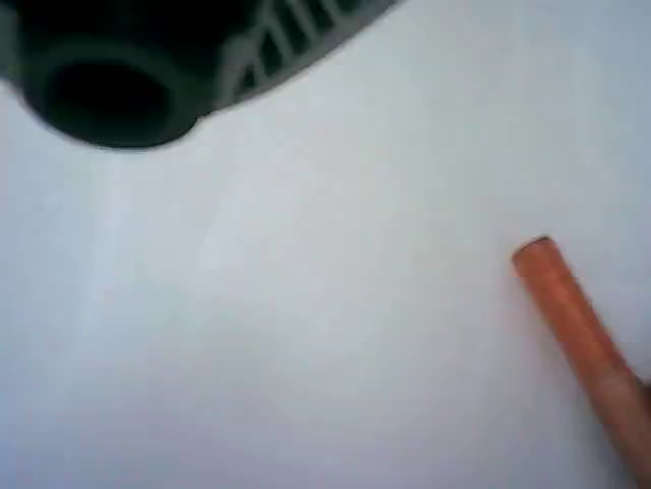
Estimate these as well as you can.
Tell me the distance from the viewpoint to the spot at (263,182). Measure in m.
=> Its depth is about 0.197 meters.
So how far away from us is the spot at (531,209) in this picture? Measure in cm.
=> I'd say 19.3 centimeters.
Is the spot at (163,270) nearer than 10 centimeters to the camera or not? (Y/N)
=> N
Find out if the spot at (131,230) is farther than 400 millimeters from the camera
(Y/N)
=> N
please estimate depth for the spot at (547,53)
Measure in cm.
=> Maybe 17.6 centimeters.
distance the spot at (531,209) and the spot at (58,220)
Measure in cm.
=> Somewhere around 20.5 centimeters.
